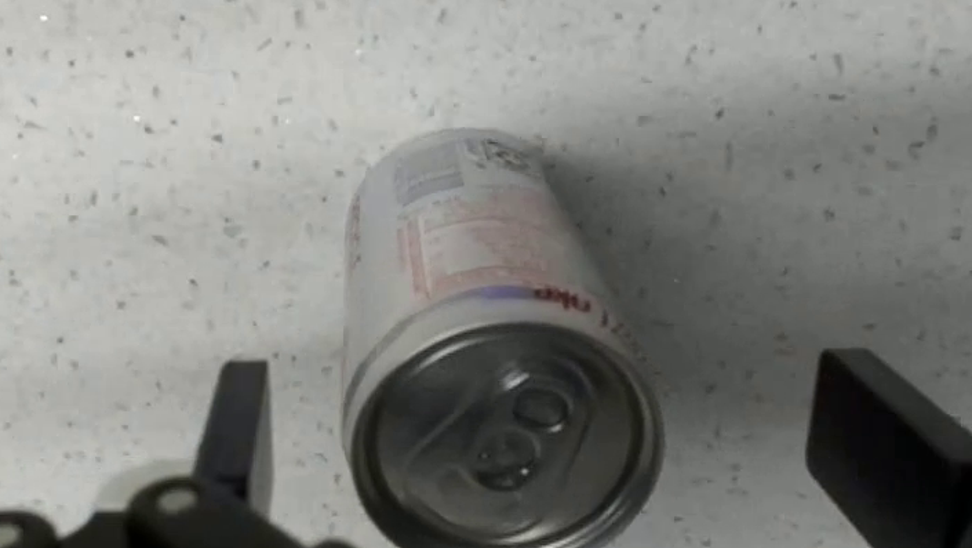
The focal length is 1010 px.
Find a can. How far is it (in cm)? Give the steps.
Position in the image: (499, 400)
Edges: (344, 399), (613, 309)
Size in the image = sqrt((613 - 344)**2 + (399 - 309)**2) = 284 px
True size ~ 4.8 cm
Depth = focal length * true size / size in the image = 1010 * 4.8 / 284 = 17.1 cm
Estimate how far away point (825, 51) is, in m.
0.246
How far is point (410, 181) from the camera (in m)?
0.224
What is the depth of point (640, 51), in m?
0.246
